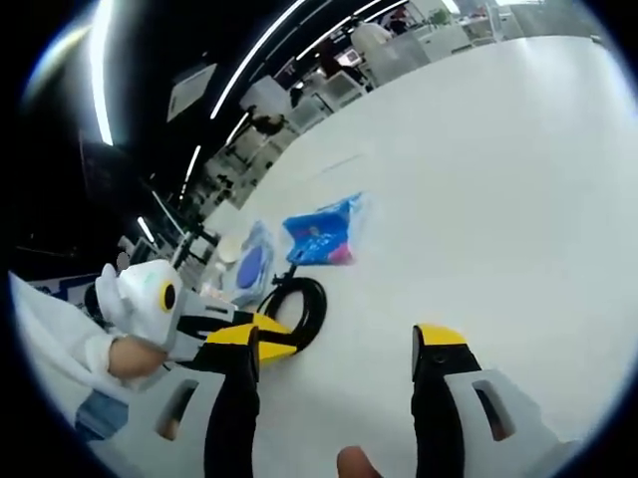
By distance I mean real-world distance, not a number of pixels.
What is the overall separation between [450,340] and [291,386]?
6.91 inches

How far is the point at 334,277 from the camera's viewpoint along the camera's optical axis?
24.1cm

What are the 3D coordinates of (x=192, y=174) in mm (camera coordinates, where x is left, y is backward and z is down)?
(3328, -4194, -1425)

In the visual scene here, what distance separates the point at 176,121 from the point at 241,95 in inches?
65.15

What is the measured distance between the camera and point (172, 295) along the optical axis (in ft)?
0.454

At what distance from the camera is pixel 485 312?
11.0 cm

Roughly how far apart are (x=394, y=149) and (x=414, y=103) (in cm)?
20.0

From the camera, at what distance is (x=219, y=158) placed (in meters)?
4.365

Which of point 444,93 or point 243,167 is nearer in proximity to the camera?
point 444,93

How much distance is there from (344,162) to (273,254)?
0.237 meters

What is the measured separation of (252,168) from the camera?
4416 mm

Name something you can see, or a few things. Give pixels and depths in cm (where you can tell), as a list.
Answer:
- tissue pack (324, 231): 29.3 cm
- table (498, 179): 15.6 cm
- cable (299, 304)

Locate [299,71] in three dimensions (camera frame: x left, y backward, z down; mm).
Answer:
(517, -2760, -2740)

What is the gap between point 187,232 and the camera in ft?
2.448

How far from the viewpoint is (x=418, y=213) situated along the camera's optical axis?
8.31 inches

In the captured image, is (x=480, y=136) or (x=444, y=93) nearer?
(x=480, y=136)

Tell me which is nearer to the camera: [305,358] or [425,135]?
[305,358]

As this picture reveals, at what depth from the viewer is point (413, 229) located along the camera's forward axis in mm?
204
